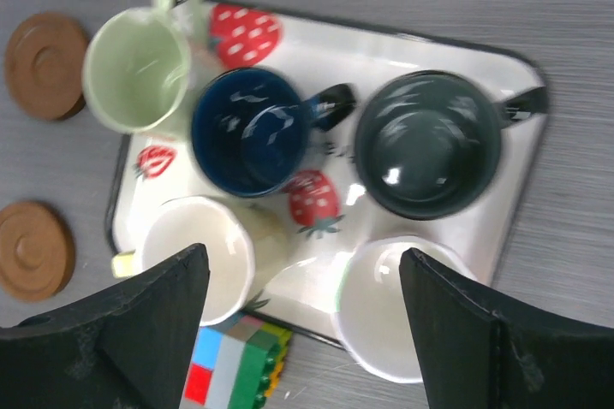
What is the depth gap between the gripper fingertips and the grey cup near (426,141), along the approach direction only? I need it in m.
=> About 0.149 meters.
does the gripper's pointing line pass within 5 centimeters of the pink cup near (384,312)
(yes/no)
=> No.
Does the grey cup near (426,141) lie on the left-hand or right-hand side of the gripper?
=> Right.
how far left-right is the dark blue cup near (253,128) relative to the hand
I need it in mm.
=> 46 millimeters left.
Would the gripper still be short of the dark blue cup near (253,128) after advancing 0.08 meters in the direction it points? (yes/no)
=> Yes.
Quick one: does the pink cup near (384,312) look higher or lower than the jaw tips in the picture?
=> Lower.
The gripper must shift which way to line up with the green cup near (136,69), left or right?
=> Left.
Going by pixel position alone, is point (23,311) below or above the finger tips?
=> Below.
